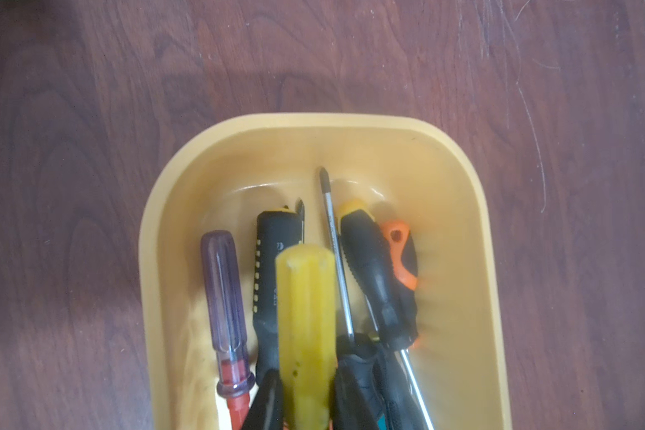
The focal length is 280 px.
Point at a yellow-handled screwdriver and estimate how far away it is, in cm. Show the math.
Position in the image: (305, 306)
Opposite edges: (278, 342), (335, 341)
Span in pixels = √((335 - 278)² + (342 - 341)²) = 57 px
Real span ≈ 1.4 cm
Distance = focal length × real span / span in pixels = 280 × 1.4 / 57 = 6.9 cm
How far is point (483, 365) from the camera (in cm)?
15.9
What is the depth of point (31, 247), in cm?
14.2
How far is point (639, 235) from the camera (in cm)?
29.9
